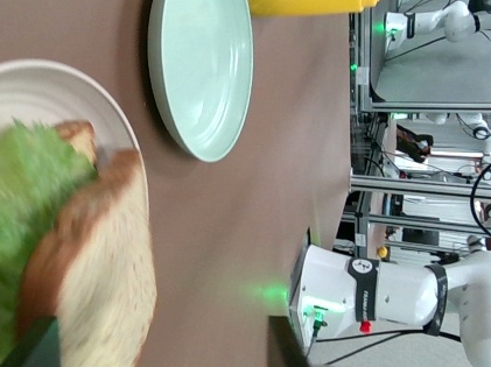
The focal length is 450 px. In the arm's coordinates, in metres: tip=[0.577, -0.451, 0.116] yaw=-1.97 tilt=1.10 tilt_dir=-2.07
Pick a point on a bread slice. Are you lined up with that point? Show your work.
Bread slice: pixel (89, 274)
Going straight down, the gripper lands at: (77, 309)
Gap right in the picture ≈ 0.009 m
Gap up in the picture ≈ 0.012 m
Picture right, in the arm's axes = (cos(yaw), sin(yaw)) = (cos(-1.97), sin(-1.97)) = (-0.389, -0.921)
Picture up, in the arm's axes = (-sin(yaw), cos(yaw)) = (0.921, -0.389)
Move = gap right × picture right + gap up × picture up = 0.009 × (-0.389, -0.921) + 0.012 × (0.921, -0.389) = (0.008, -0.013) m
New position = tip + move = (0.577, -0.451) + (0.008, -0.013) = (0.585, -0.464) m
Length of the move = √(0.008² + (-0.013)²) = 0.015 m
Lined up (within 0.02 m)? 0.015 < 0.02, so yes
